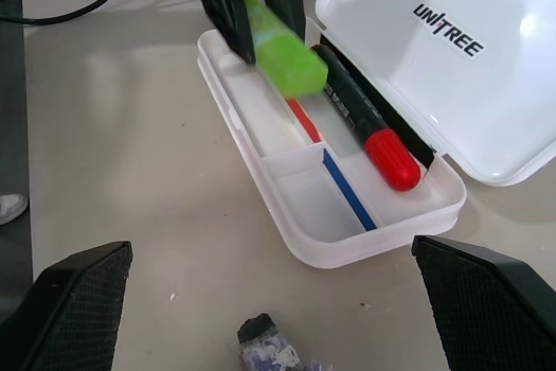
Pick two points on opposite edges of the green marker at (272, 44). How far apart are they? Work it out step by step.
Physical size ~ 2.7 cm
Endpoints: (256, 61), (289, 28)
Size in the image = sqrt((289 - 256)**2 + (61 - 28)**2) = 47 px
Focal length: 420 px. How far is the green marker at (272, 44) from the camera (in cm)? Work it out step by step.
Distance from the camera = focal length * physical size / size in the image = 420 * 2.7 / 47 = 24.1 cm
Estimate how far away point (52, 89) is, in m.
0.308
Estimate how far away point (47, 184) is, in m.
0.244
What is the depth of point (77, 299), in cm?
7.0
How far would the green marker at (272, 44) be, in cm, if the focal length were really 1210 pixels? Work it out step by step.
Distance from the camera = focal length * physical size / size in the image = 1210 * 2.7 / 47 = 69.5 cm
